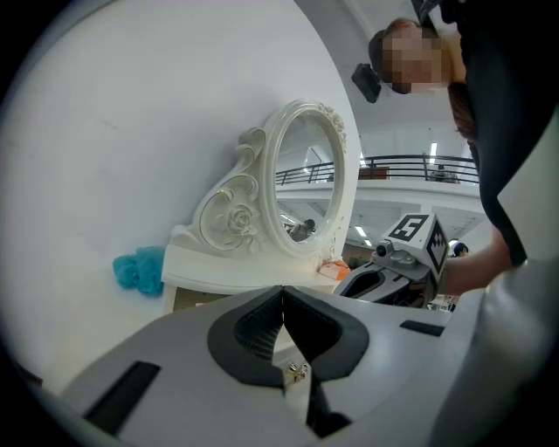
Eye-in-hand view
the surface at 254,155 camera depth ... 0.298 m
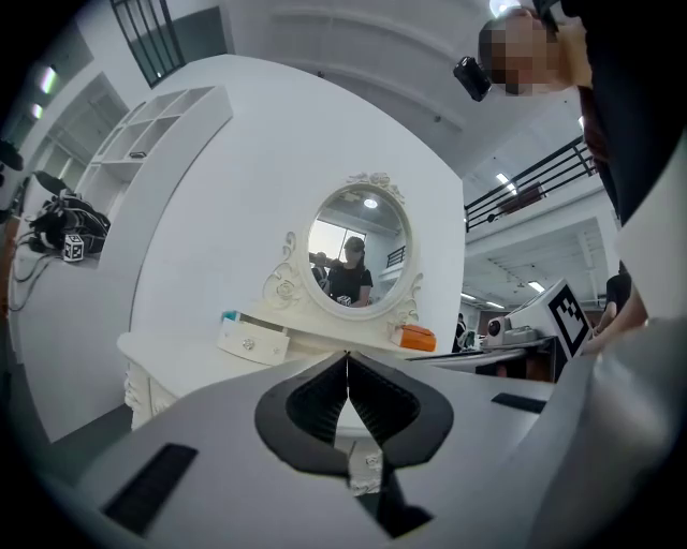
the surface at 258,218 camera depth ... 0.639 m
